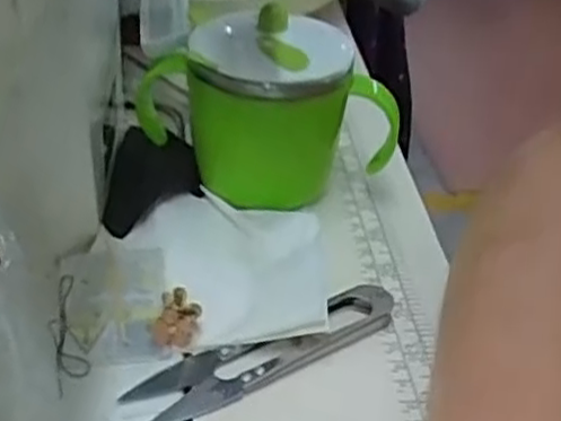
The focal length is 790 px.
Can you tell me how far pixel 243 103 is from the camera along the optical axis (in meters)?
0.36

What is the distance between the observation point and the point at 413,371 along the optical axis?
31.8 cm

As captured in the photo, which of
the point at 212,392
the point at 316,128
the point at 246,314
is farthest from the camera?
the point at 316,128

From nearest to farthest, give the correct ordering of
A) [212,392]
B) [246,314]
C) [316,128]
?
[212,392]
[246,314]
[316,128]

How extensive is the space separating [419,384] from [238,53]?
6.31 inches

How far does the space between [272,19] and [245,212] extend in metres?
0.09

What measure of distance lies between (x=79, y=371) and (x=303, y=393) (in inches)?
3.46

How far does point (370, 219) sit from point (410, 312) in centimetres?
6.6

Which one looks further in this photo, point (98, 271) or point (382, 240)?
point (382, 240)

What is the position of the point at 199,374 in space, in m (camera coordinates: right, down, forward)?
(-0.032, 0.064, 0.307)

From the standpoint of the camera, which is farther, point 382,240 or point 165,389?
point 382,240

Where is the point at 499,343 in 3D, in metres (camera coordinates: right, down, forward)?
(0.077, 0.047, 0.278)

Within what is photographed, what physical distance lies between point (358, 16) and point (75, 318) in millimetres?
606

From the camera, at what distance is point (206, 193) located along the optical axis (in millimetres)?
397

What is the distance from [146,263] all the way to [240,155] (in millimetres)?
70

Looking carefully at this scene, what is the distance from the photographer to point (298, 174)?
394mm

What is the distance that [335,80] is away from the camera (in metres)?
0.37

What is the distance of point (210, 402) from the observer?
0.976 feet

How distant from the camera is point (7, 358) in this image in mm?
295

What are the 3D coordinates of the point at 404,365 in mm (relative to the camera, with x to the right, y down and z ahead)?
(50, 63, 320)

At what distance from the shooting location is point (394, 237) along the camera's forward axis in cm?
39.6

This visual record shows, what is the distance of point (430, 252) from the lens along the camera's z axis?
38.6cm

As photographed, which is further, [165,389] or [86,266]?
[86,266]
